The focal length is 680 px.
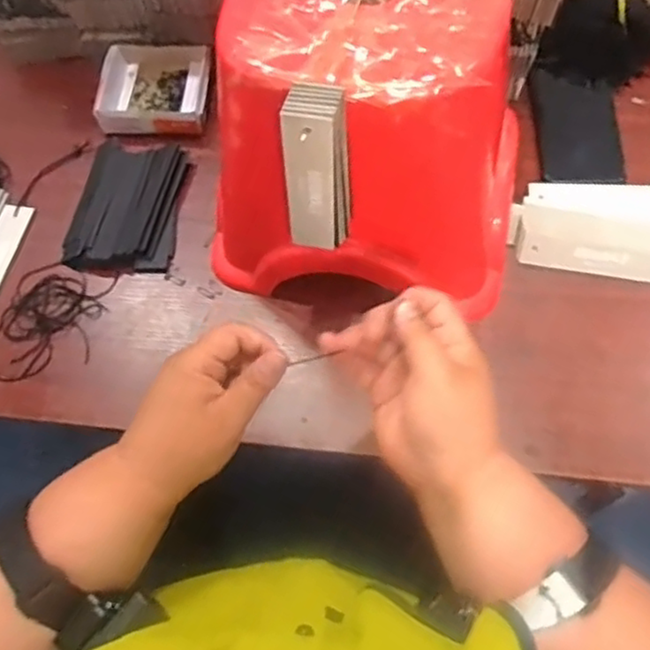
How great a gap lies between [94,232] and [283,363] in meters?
0.302

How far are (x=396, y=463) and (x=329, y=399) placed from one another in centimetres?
14.8

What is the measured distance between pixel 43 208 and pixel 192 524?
0.438m

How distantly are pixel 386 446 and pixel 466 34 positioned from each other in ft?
0.904

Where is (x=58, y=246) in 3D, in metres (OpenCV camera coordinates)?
(-0.258, -0.076, 0.658)

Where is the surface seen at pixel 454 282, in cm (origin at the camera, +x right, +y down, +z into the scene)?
(11.0, -3.7, 58.0)

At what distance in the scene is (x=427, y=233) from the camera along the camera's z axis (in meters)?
0.553

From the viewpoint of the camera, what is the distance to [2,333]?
60.8 centimetres

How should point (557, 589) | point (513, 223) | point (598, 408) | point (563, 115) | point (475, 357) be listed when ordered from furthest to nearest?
point (563, 115), point (513, 223), point (598, 408), point (475, 357), point (557, 589)

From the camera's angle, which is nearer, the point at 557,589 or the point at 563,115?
the point at 557,589

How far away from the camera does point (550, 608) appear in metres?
0.357

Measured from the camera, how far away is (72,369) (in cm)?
59.3

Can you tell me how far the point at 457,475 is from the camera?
1.252 feet

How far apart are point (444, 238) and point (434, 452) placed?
0.735 ft

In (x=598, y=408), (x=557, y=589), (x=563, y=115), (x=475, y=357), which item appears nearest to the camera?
(x=557, y=589)

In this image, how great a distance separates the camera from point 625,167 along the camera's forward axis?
65.2cm

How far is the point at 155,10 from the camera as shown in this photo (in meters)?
0.708

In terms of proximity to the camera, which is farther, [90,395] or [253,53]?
[90,395]

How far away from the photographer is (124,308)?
2.041 feet

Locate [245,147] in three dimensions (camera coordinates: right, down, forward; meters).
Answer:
(-0.060, -0.135, 0.517)

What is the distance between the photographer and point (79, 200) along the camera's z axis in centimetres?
68.3

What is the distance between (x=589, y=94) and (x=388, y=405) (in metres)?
0.458

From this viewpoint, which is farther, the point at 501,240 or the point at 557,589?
the point at 501,240
